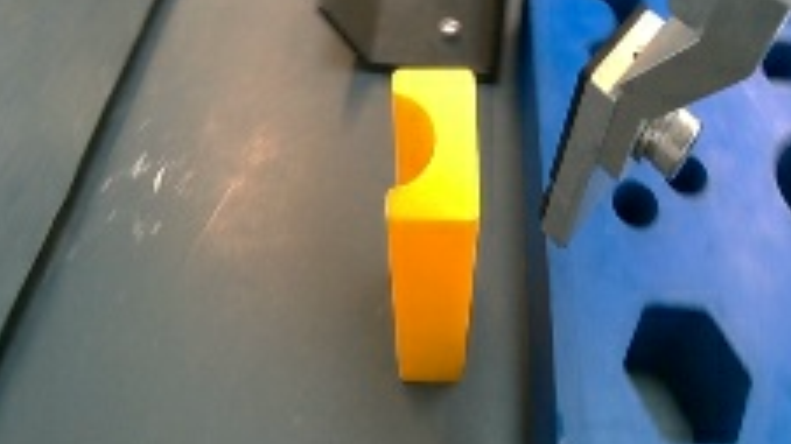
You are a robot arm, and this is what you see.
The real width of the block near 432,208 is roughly 2.7 centimetres.
